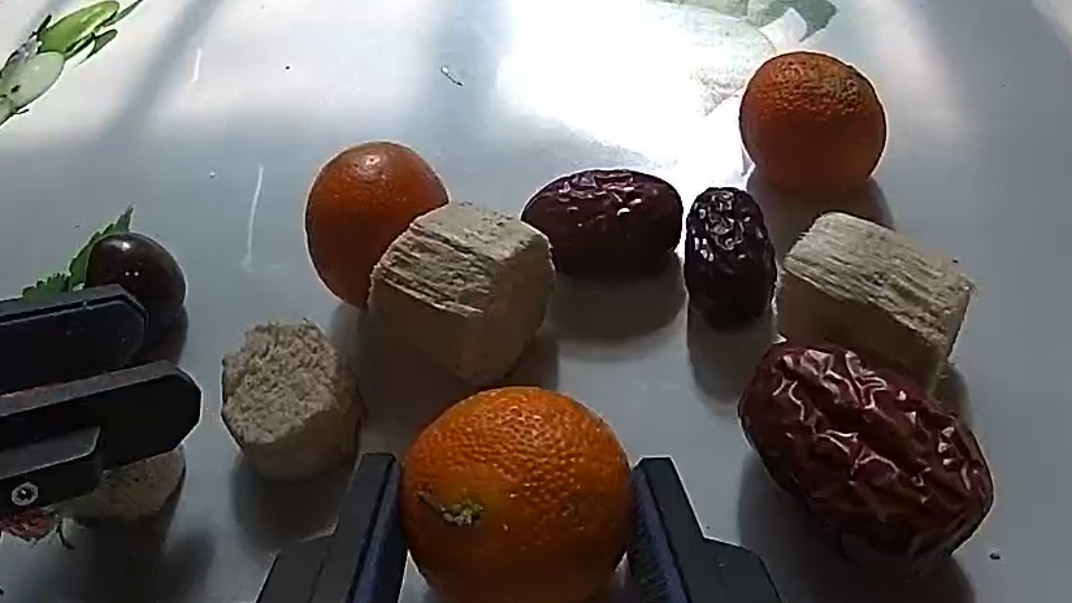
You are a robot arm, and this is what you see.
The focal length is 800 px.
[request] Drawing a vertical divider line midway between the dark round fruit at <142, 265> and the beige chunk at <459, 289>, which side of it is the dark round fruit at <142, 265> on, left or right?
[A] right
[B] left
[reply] B
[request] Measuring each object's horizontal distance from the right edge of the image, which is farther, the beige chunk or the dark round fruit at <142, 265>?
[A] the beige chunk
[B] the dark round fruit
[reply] B
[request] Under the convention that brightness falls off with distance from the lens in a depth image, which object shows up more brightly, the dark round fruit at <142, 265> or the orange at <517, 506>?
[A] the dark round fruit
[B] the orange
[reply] B
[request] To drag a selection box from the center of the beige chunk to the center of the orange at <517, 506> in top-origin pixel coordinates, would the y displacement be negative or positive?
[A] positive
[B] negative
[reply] A
